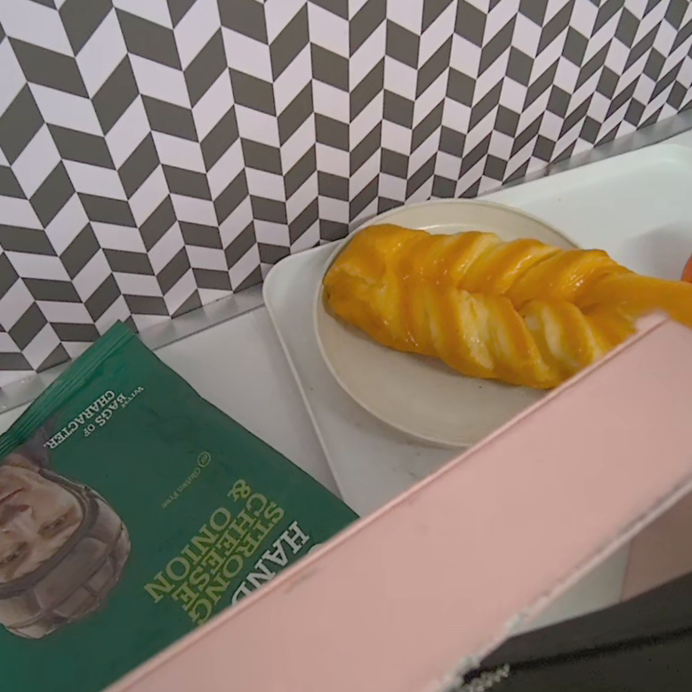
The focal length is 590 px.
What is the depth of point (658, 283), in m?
0.344
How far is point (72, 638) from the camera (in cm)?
30.2
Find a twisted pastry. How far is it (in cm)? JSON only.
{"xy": [508, 309], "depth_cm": 35.9}
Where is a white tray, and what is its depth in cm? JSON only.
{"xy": [632, 205], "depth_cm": 47.5}
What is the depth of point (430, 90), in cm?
39.9
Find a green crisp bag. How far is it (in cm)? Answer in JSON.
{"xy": [123, 516], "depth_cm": 33.7}
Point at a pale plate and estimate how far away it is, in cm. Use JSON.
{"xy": [437, 405], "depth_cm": 38.2}
